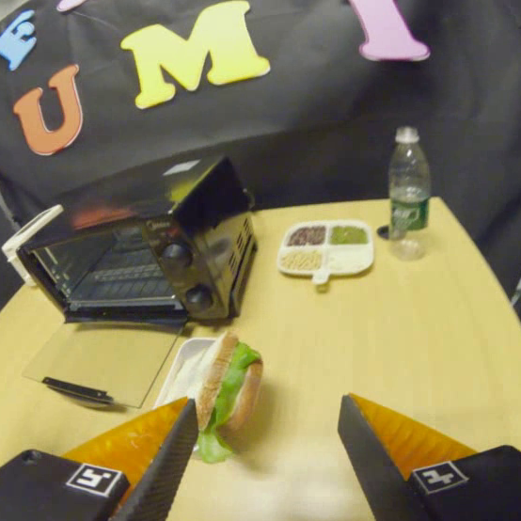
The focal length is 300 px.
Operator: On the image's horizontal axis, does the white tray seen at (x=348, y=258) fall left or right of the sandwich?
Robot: right
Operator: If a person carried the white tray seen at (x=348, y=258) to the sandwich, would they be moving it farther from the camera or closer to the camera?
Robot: closer
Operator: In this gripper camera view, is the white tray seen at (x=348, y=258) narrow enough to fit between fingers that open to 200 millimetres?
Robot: yes
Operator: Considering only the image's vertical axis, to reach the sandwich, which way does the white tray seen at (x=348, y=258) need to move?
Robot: down
